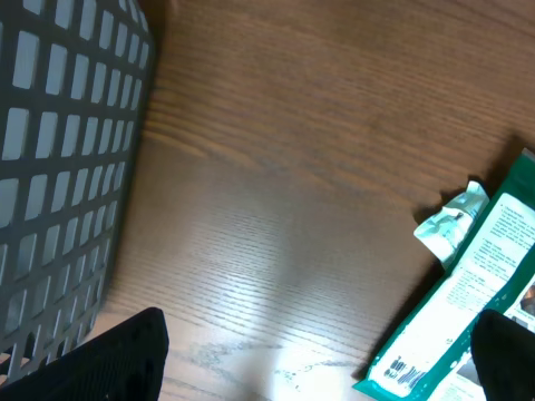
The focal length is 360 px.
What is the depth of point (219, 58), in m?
0.357
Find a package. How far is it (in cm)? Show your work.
Position in the image: (441, 232)
Edge pixels: (430, 249), (487, 197)
Apparent span = sqrt((487 - 430)^2 + (249 - 197)^2) = 77 px
Real span: about 7.6 cm
Depth = focal length * real span / apparent span = 360 * 7.6 / 77 = 35.5 cm
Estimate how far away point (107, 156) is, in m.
0.285
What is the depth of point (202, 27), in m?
0.353
